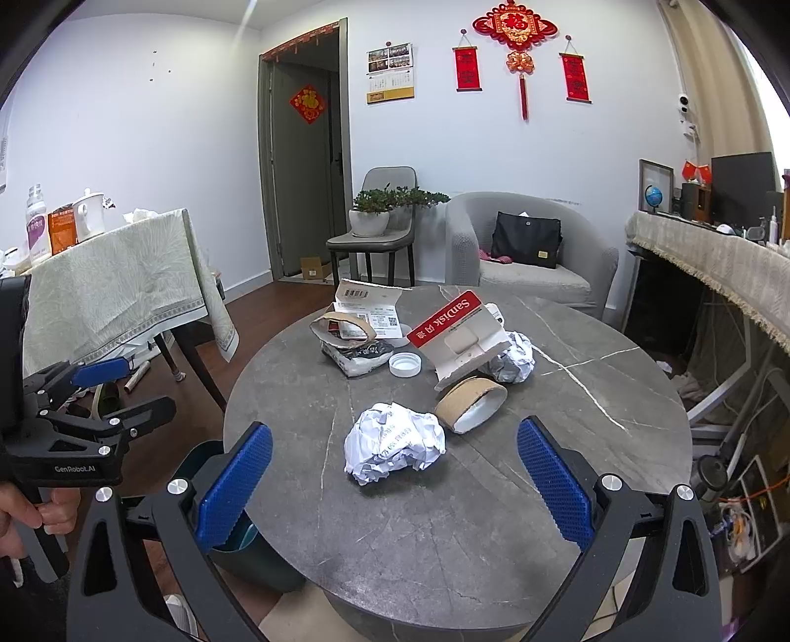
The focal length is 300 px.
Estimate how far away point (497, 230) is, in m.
1.339
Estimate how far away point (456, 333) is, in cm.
26.9
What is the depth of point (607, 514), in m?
0.051
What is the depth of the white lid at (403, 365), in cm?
29.1
